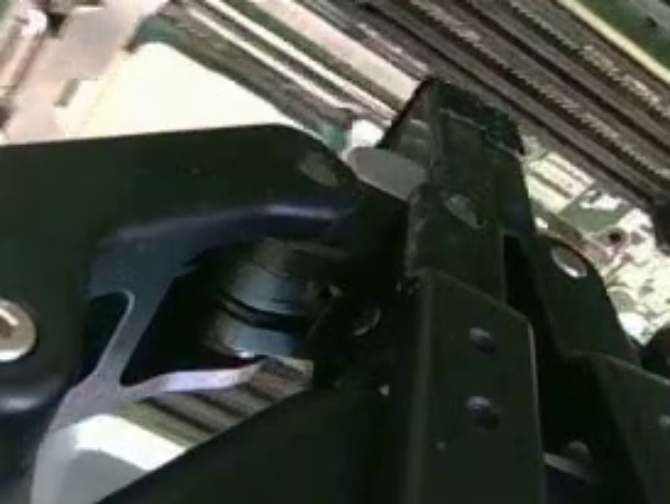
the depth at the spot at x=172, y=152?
Around 10.3 centimeters
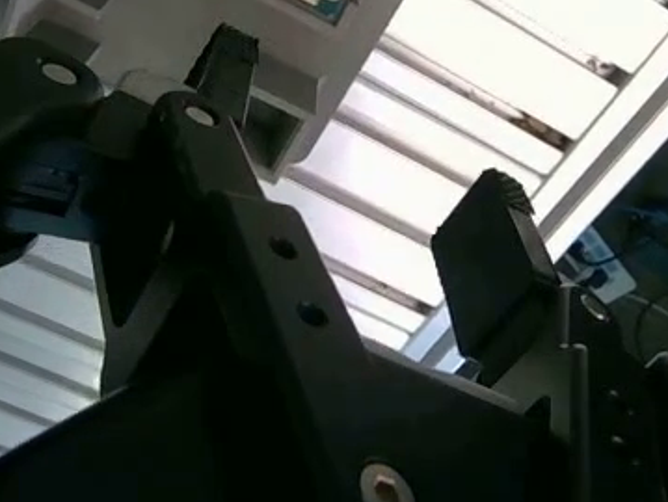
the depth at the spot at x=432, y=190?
Around 36.7 centimeters
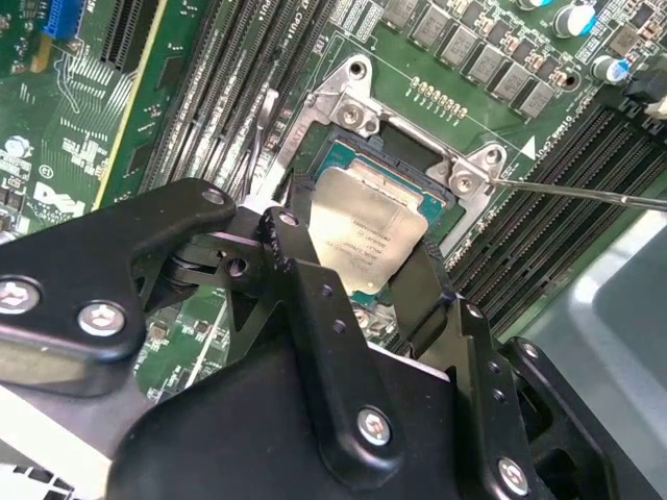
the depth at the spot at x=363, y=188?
Around 14.0 centimeters
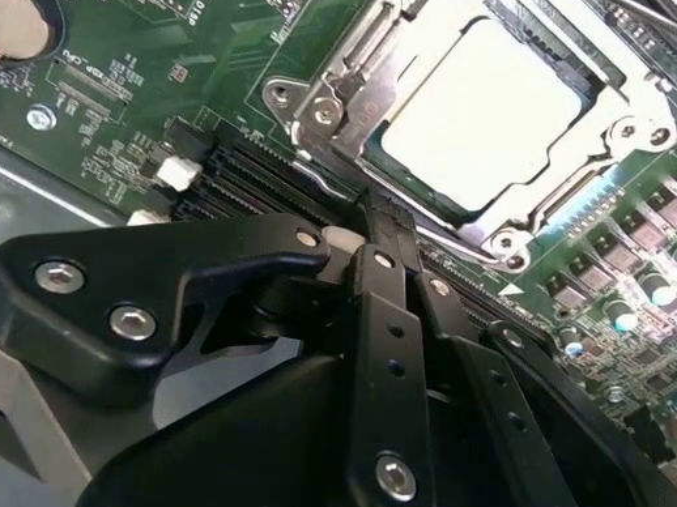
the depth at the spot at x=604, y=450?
Around 9.3 centimeters
